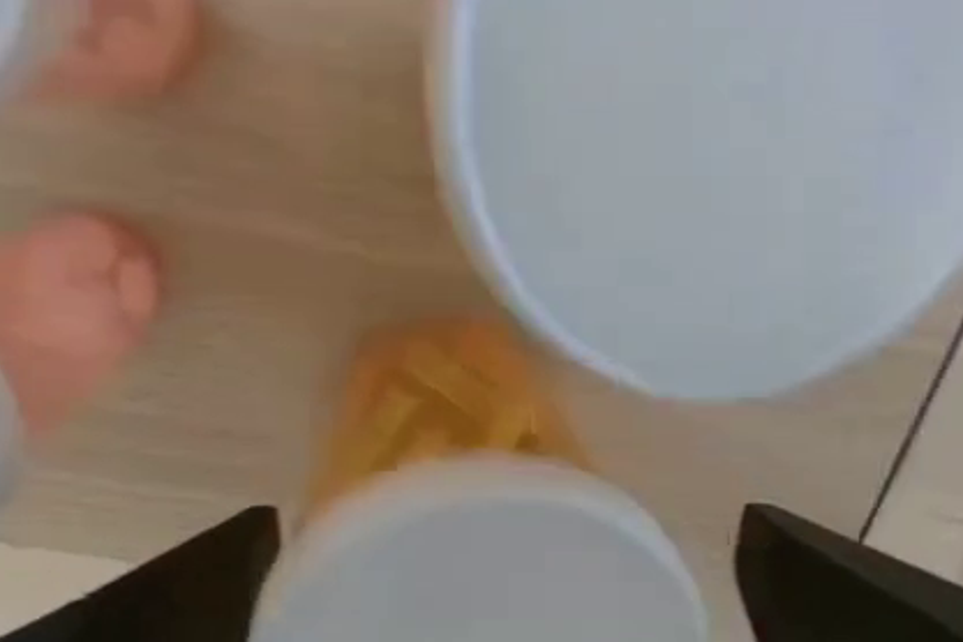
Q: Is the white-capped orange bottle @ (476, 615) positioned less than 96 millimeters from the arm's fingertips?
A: Yes
